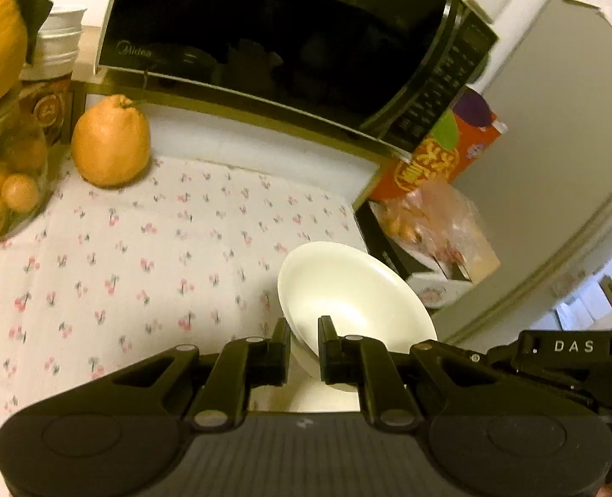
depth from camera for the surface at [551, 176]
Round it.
21 inches
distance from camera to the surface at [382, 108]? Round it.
14 inches
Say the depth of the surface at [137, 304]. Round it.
9 inches
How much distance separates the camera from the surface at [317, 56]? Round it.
11 inches
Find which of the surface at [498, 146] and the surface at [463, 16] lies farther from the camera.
the surface at [498, 146]
